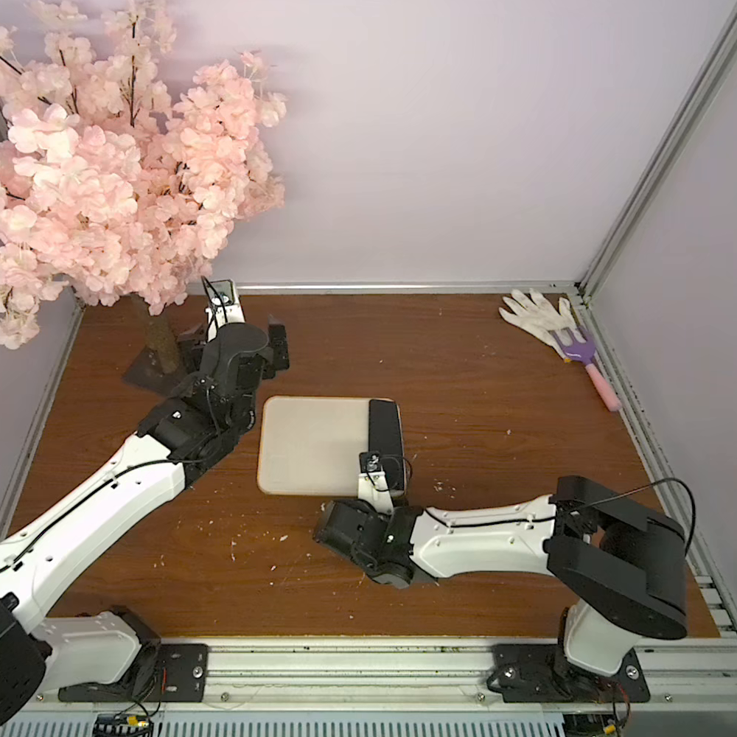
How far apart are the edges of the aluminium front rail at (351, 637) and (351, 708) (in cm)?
8.6
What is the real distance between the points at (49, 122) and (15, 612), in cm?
41.7
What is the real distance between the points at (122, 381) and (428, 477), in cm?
62.1
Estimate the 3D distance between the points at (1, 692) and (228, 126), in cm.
64.8
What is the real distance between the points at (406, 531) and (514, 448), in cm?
43.7
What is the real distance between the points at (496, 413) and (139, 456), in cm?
73.8
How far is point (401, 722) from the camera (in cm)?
71.5
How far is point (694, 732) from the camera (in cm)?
70.6
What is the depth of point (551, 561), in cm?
46.0
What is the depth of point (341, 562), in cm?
85.1
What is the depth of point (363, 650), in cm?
78.1
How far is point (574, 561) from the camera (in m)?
0.448
